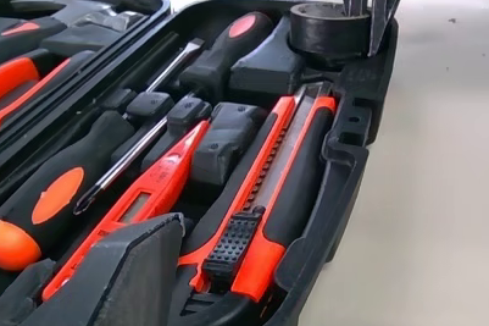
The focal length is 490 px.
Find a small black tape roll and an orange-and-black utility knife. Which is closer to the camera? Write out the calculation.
Small black tape roll: at (323, 32), depth ≈ 24.7 cm
Orange-and-black utility knife: at (234, 249), depth ≈ 16.2 cm
Comparison: 16.2 < 24.7
Answer: orange-and-black utility knife
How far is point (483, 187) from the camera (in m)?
0.206
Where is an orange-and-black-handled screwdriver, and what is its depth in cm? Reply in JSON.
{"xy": [153, 194], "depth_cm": 18.7}
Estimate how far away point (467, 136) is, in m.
0.232
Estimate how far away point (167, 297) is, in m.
0.094
